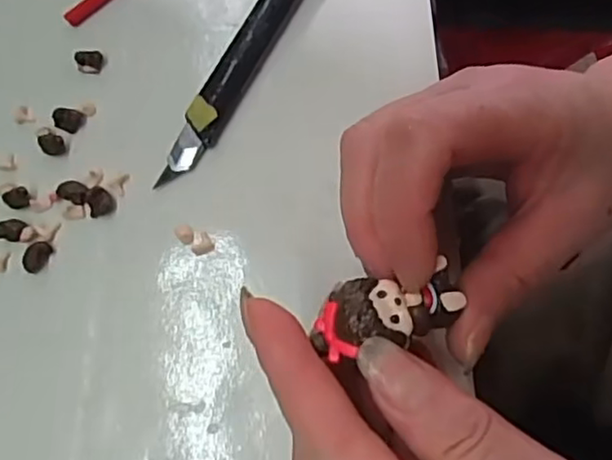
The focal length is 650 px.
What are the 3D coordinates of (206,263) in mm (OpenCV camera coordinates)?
(-37, 11, 250)

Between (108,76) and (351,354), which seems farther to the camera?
(108,76)

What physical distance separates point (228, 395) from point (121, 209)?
0.266 ft

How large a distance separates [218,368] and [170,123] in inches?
3.80

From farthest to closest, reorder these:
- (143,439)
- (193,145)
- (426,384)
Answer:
(193,145)
(143,439)
(426,384)

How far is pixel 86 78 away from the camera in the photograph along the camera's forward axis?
273 mm

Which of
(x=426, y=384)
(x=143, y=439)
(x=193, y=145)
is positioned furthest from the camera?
(x=193, y=145)

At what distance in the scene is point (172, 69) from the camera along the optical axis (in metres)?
0.27

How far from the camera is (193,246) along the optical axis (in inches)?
9.84

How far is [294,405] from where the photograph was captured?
17.4 centimetres

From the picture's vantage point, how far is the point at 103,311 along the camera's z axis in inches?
9.81

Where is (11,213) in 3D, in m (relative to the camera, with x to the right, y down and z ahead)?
(-0.112, -0.008, 0.256)

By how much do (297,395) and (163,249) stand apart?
9.9cm

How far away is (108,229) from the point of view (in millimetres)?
256

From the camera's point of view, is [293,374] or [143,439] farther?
[143,439]

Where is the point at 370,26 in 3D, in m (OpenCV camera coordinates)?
(0.028, -0.090, 0.275)

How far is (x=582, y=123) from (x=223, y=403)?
0.15 meters

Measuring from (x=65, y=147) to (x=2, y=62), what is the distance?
54mm

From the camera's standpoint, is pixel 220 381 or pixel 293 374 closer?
pixel 293 374

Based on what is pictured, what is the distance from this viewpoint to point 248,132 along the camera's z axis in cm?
25.5

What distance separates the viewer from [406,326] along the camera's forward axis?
0.19 m

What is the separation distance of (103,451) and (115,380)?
2.2cm

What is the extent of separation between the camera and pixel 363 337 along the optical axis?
0.18 meters
